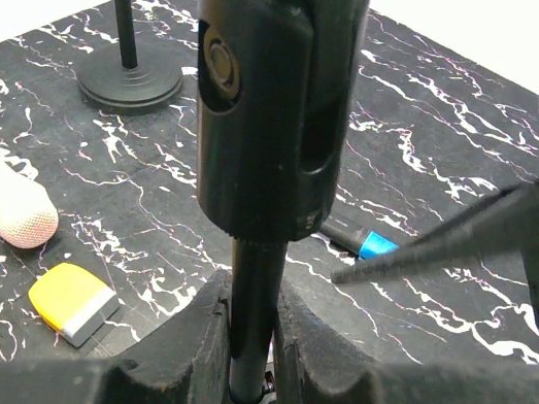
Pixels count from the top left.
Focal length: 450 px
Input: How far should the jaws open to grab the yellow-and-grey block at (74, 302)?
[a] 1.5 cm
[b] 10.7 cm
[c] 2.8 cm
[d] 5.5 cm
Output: d
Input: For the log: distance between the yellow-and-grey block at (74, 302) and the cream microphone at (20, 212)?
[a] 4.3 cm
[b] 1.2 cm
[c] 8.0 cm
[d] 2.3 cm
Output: c
